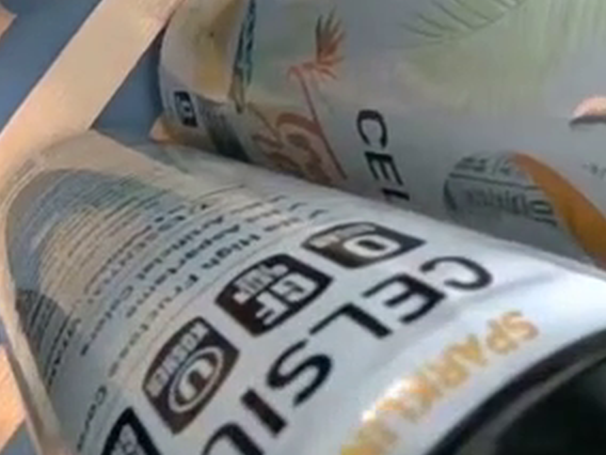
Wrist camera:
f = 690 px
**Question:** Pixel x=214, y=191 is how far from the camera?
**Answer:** 9.5 cm.

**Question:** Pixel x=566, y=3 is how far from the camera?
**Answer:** 7.4 cm.

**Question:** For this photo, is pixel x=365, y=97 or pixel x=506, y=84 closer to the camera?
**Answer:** Pixel x=506, y=84.

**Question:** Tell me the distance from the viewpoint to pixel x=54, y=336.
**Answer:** 8.8 cm.

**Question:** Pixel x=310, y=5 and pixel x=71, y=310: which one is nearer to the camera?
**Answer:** Pixel x=71, y=310.

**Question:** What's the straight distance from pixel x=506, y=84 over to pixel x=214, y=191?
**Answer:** 4.1 cm.

